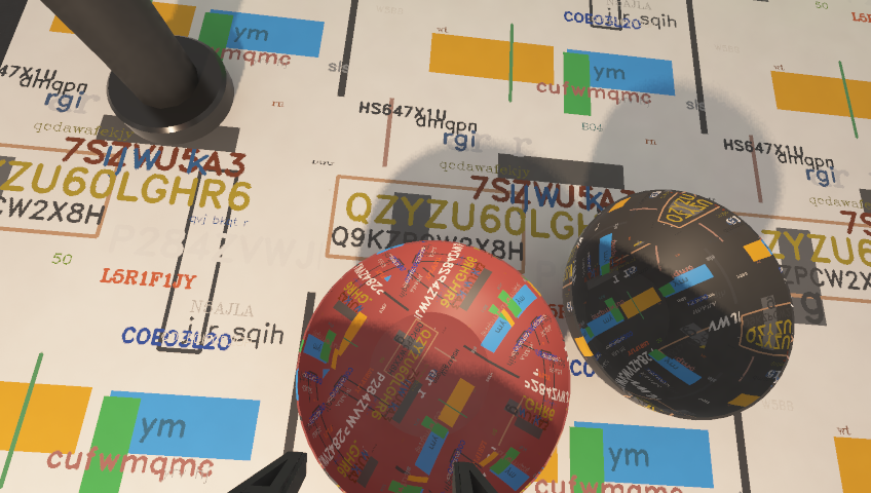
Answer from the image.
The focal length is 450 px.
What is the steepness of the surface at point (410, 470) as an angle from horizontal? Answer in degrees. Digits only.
42
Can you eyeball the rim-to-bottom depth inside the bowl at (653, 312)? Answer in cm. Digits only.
7.0
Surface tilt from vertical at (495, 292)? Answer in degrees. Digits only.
36
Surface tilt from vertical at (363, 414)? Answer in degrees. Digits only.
55
